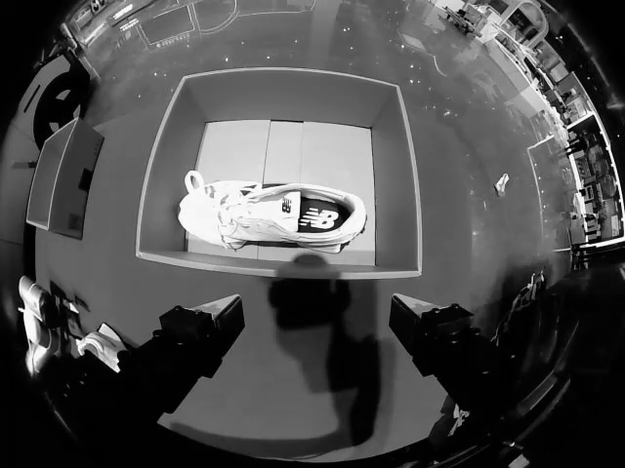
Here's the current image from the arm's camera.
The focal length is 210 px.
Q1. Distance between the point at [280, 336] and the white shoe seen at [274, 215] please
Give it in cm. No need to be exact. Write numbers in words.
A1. twenty-two centimetres

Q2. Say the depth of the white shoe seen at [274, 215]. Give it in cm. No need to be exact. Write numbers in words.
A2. twenty-five centimetres

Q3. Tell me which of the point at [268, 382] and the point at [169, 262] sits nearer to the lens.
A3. the point at [169, 262]

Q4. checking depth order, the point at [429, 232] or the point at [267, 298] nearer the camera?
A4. the point at [267, 298]

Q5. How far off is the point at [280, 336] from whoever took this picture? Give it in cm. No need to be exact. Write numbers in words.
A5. thirty-three centimetres

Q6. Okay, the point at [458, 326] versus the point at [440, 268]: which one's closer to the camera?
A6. the point at [458, 326]

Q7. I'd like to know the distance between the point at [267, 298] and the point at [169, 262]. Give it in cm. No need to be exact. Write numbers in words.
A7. eighteen centimetres

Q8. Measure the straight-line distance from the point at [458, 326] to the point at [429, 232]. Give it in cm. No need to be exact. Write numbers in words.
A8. thirty-seven centimetres

